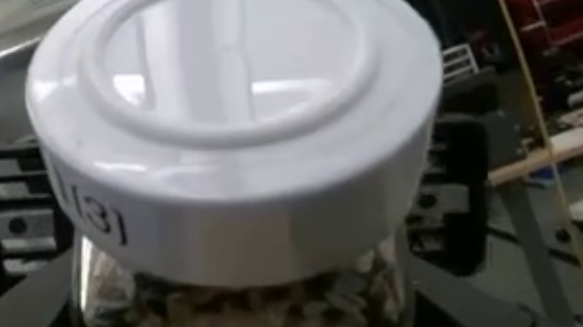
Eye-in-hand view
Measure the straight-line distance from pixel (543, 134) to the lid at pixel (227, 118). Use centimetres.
238 cm
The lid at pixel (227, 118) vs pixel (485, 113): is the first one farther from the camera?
nope
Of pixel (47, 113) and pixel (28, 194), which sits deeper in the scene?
pixel (28, 194)
